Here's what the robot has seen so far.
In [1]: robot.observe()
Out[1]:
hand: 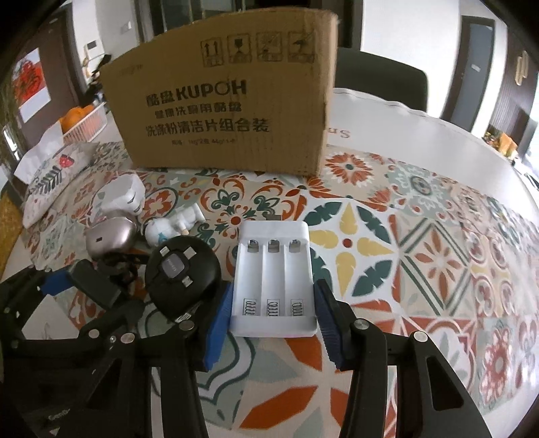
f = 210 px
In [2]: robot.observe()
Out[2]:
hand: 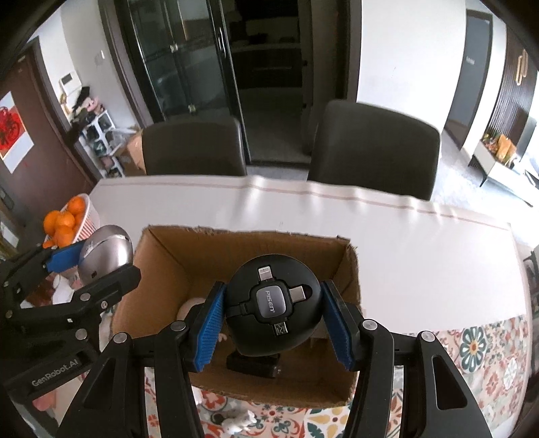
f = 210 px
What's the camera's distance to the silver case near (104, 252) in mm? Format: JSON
{"value_mm": 107}
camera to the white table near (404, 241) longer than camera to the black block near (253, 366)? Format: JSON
{"value": true}
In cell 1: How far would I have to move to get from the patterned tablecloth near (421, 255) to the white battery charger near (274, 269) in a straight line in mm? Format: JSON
{"value_mm": 124}
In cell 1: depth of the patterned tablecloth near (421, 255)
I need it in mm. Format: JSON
{"value_mm": 142}
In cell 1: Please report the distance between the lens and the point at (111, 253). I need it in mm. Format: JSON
{"value_mm": 131}
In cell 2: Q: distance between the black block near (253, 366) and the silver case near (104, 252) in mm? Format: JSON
{"value_mm": 213}
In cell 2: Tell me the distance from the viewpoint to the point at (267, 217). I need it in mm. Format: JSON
{"value_mm": 401}
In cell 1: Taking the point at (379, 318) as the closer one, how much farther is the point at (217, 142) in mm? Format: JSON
{"value_mm": 58}
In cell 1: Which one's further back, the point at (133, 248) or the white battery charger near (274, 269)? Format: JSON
{"value": "point at (133, 248)"}
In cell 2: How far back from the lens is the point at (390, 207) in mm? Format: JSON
{"value_mm": 389}
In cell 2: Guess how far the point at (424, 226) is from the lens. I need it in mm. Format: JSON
{"value_mm": 354}
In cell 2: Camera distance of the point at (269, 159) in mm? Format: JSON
{"value_mm": 1612}
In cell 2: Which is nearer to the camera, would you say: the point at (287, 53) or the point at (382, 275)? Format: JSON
{"value": "point at (382, 275)"}
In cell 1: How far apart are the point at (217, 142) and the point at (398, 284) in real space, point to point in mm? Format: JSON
{"value_mm": 195}
